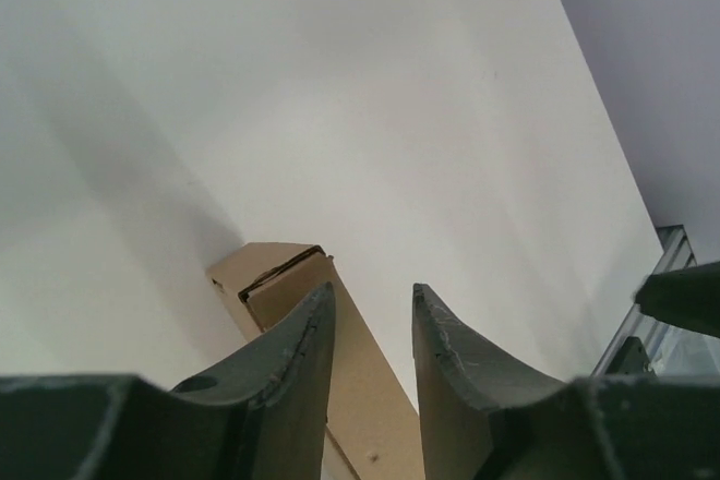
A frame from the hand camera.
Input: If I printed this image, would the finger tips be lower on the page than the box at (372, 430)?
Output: No
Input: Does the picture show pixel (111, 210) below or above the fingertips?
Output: Above
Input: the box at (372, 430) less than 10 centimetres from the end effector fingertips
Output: Yes
